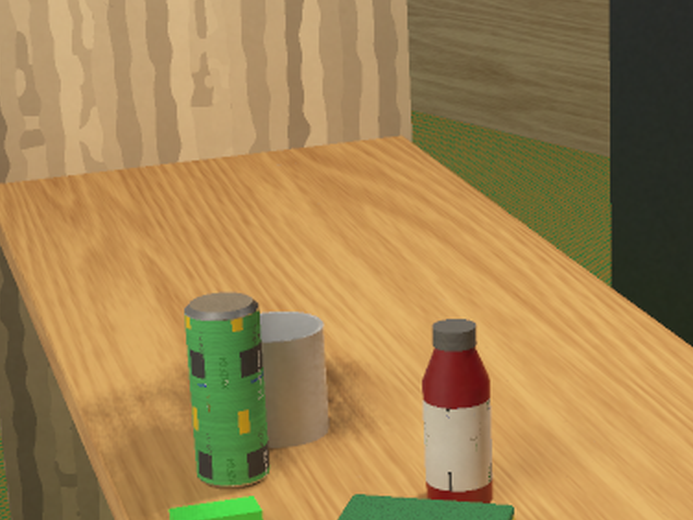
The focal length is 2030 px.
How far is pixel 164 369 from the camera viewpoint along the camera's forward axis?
1.69 meters

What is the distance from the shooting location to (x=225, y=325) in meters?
1.40

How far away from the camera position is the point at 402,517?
132.6 cm

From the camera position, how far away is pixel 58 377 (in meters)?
1.74

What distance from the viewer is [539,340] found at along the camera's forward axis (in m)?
1.72

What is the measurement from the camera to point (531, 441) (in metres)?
1.50

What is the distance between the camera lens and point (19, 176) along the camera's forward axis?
2316 mm

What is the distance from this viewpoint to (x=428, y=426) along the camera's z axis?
4.540ft

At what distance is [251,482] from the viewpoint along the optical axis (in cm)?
144.1
